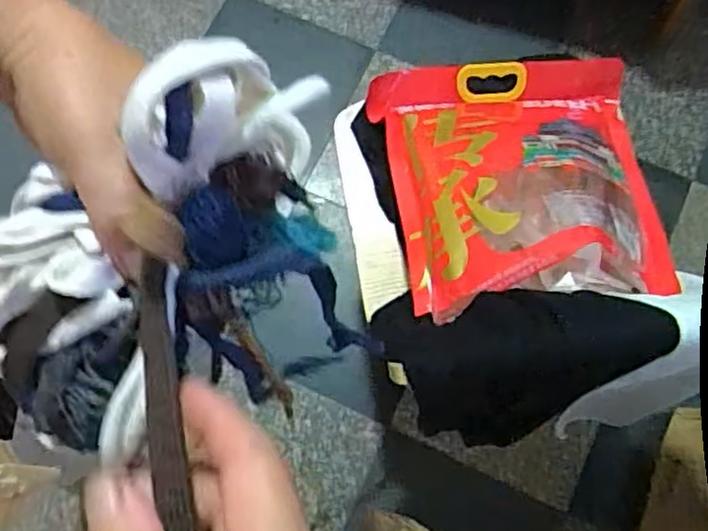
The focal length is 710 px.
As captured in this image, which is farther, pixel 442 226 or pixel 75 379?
pixel 442 226

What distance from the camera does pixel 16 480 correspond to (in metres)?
0.397

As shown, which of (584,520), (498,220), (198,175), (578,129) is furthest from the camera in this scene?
(584,520)

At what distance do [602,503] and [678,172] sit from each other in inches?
23.56

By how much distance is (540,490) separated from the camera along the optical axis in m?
1.097

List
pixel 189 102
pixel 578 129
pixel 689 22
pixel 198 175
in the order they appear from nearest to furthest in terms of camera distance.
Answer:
pixel 189 102, pixel 198 175, pixel 578 129, pixel 689 22

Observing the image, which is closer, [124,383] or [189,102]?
[189,102]

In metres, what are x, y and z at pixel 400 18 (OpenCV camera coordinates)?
(0.089, -0.474, 1.367)

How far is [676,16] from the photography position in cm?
122.5

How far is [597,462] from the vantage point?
1.120 m

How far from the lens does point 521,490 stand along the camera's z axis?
1.104 metres

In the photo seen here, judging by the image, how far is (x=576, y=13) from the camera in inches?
50.15

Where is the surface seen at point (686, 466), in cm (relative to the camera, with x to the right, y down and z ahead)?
(46.9, 28.3, 100.2)

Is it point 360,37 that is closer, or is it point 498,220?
point 498,220

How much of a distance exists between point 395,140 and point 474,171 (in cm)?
14.6

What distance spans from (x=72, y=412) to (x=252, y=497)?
0.304 feet

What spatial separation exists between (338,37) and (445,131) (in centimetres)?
65.2

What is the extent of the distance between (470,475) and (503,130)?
601 mm

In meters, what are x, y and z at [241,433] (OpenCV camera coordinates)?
(-0.033, 0.049, 0.208)

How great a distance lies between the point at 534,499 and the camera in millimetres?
1098

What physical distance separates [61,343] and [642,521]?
39.05 inches

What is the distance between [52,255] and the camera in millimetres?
254

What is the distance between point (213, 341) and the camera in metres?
0.269
